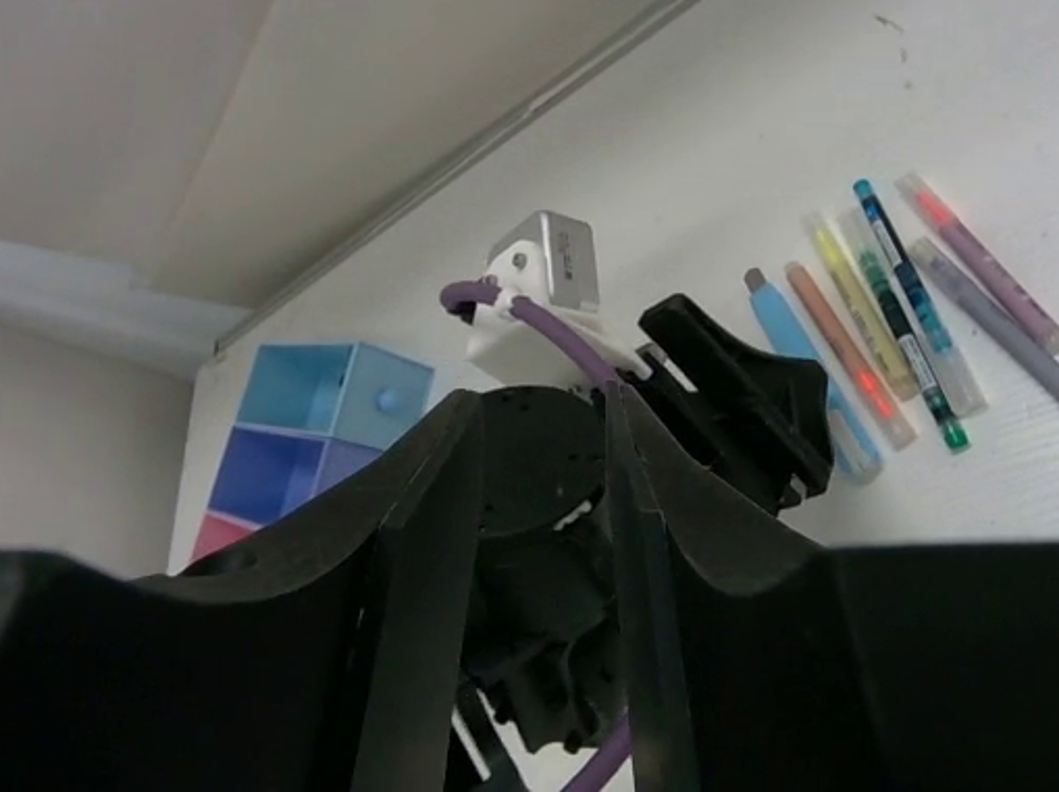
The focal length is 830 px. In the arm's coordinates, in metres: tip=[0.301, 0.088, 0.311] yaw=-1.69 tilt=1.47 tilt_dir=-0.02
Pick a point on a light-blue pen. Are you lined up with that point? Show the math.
Light-blue pen: at (856, 454)
Spot straight below the gripper: (1032, 619)
Offset right in the picture ≈ -0.054 m
Offset up in the picture ≈ 0.082 m
Picture right, in the arm's axes = (cos(yaw), sin(yaw)) = (cos(-1.69), sin(-1.69)) = (-0.119, -0.993)
Picture up, in the arm's axes = (-sin(yaw), cos(yaw)) = (0.993, -0.119)
Move = offset right × picture right + offset up × picture up = -0.054 × (-0.119, -0.993) + 0.082 × (0.993, -0.119) = (0.088, 0.044) m
Target = tip + move = (0.301, 0.088) + (0.088, 0.044) = (0.389, 0.132) m
Distance to move = √(0.088² + 0.044²) = 0.098 m
Lined up (within 0.02 m)? 0.098 ≥ 0.02, so no
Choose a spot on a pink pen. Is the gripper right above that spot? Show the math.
Pink pen: at (1032, 319)
Spot straight below the gripper: (1032, 619)
Offset right in the picture ≈ 0.039 m
Offset up in the picture ≈ 0.119 m
Picture right, in the arm's axes = (cos(yaw), sin(yaw)) = (cos(-1.69), sin(-1.69)) = (-0.119, -0.993)
Picture up, in the arm's axes = (-sin(yaw), cos(yaw)) = (0.993, -0.119)
Move = offset right × picture right + offset up × picture up = 0.039 × (-0.119, -0.993) + 0.119 × (0.993, -0.119) = (0.114, -0.053) m
Target = tip + move = (0.301, 0.088) + (0.114, -0.053) = (0.415, 0.035) m
Distance to move = √(0.114² + (-0.053)²) = 0.126 m
Lined up (within 0.02 m)? 0.126 ≥ 0.02, so no
